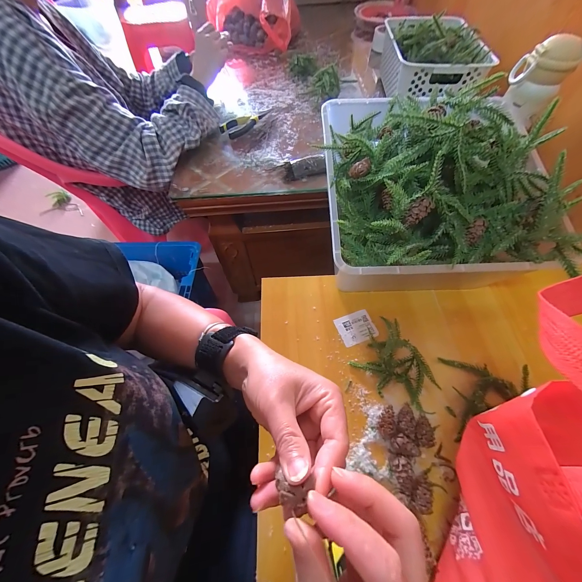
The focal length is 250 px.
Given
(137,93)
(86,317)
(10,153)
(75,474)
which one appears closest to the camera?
(75,474)

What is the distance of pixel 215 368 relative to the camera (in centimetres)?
24.3

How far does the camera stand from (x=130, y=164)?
0.538m

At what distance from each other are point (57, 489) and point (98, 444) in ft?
0.086

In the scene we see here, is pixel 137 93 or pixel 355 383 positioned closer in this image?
pixel 355 383

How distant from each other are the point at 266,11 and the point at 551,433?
129.6 centimetres

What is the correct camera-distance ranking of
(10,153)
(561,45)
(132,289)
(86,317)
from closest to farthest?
1. (86,317)
2. (132,289)
3. (561,45)
4. (10,153)

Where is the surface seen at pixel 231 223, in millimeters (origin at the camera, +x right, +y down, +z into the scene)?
(-154, -175, 638)

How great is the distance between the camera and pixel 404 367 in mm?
359

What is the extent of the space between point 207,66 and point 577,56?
787 mm

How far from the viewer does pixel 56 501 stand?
14.6cm

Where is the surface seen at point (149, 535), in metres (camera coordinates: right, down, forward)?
(-0.096, 0.167, 0.168)

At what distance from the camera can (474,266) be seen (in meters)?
0.286

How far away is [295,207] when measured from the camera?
56.3 cm

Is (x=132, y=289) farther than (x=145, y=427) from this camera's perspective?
Yes

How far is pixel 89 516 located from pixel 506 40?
69.58 inches

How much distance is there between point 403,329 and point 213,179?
0.482 m

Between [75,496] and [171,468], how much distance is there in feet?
0.209

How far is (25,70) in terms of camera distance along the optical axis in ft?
1.359

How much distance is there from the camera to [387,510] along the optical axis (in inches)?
5.21

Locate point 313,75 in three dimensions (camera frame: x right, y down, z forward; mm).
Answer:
(68, -658, 754)

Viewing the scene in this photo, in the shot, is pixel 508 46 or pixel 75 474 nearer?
pixel 75 474

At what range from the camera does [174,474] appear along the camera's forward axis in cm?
20.4
